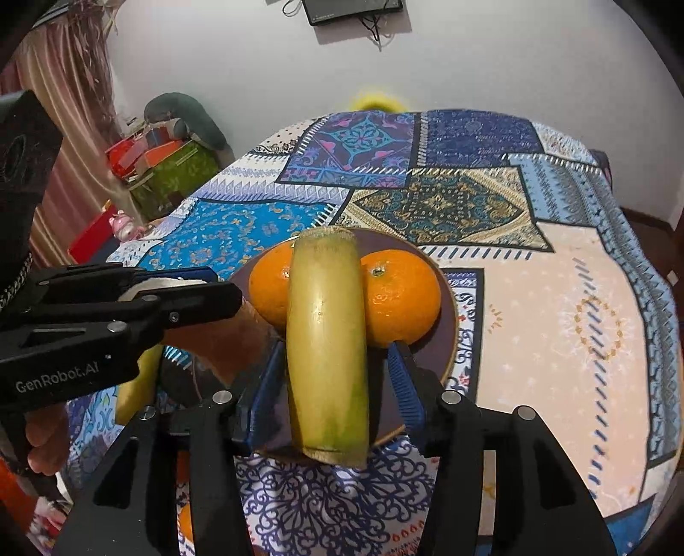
As far as I can tell, the point at (411,73) is 33.1 inches from the camera.
As far as I can tell, the point at (411,92) is 35.8 inches from the camera.
As far as I can tell, the plate at (449,342) is 5.6 inches from the camera.
As far as I can tell, the point at (457,161) is 12.9 inches from the camera.
As far as I can tell, the point at (352,190) is 14.0 inches from the camera.
As far as I can tell, the point at (427,317) is 5.6 inches from the camera.
The z-distance from the camera to the point at (218,106) is 45.3 inches.
Going straight from the plate at (449,342) to the point at (457,161) covers 12.0 inches.
